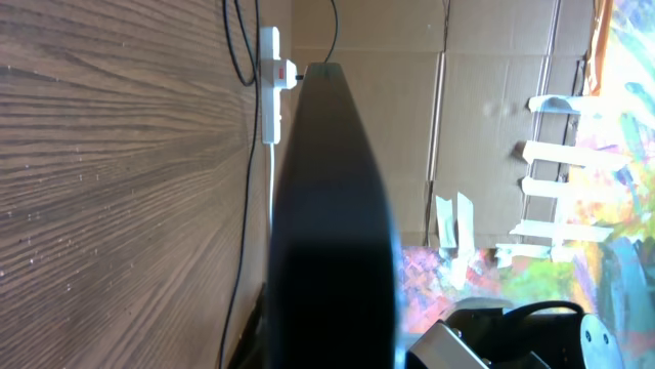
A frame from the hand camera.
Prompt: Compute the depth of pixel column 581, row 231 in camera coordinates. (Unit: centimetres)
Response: 105.7

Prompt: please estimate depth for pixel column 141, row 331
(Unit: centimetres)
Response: 24.2

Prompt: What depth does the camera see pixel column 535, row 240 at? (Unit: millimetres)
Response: 1069

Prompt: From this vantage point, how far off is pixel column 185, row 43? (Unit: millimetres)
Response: 297

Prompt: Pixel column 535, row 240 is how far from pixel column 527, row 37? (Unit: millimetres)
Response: 622

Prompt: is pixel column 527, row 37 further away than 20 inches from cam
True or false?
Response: True.

